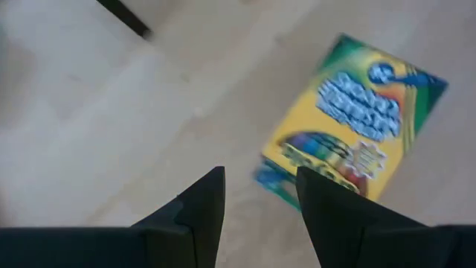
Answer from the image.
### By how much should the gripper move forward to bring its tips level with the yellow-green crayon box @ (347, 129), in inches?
1.7 in

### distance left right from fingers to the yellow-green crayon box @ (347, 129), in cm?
right: 5.5 cm

